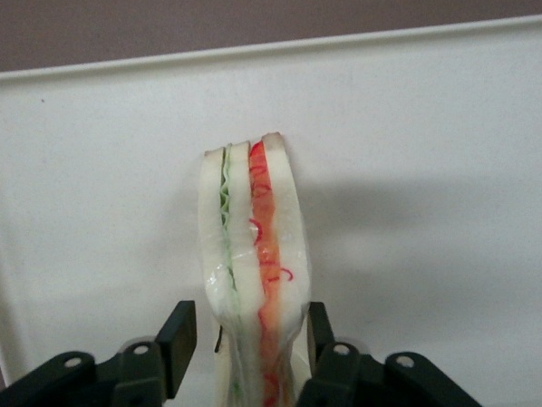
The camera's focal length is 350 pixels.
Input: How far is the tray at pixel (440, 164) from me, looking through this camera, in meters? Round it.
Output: The depth is 0.21 m.
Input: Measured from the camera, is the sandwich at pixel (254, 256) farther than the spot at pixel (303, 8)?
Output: No.
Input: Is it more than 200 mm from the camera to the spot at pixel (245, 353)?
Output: No.
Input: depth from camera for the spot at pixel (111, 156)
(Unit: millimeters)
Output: 210 mm from the camera.
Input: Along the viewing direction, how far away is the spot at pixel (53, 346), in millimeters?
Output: I'd say 230 mm.
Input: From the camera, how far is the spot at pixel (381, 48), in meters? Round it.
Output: It's roughly 0.20 m from the lens.
